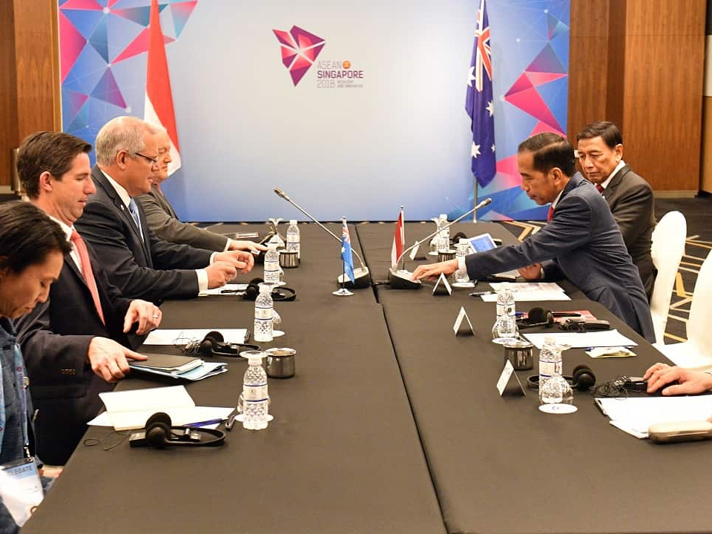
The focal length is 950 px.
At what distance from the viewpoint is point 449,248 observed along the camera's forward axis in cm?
505

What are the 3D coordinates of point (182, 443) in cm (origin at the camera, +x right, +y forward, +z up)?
(-42, 226, -42)

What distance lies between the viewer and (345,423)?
2424 millimetres

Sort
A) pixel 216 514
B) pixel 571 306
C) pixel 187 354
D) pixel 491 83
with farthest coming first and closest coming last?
1. pixel 491 83
2. pixel 571 306
3. pixel 187 354
4. pixel 216 514

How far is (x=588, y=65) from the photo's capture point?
445 inches

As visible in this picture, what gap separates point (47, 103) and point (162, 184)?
1.59 m

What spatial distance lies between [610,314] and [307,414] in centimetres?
165

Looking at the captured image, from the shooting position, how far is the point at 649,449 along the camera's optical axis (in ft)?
7.50

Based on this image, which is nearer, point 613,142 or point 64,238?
point 64,238

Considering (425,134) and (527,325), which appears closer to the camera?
(527,325)

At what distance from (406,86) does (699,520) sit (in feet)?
27.6

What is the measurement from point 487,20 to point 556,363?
7.60 meters

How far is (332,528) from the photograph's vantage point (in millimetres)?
1854

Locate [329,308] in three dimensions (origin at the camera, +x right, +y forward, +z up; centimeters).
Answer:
(-10, 374, -17)

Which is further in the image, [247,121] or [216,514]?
[247,121]

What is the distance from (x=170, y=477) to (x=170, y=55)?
8.21 m

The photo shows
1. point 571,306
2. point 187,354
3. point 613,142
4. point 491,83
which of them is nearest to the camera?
point 187,354

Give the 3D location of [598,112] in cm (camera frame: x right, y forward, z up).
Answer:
(289, 1138, 184)

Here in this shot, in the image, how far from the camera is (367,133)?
33.0ft

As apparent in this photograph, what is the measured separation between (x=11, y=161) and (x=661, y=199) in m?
8.10

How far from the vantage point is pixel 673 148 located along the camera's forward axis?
11.4 m

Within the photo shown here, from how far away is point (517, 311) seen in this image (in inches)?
146

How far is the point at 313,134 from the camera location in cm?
1005
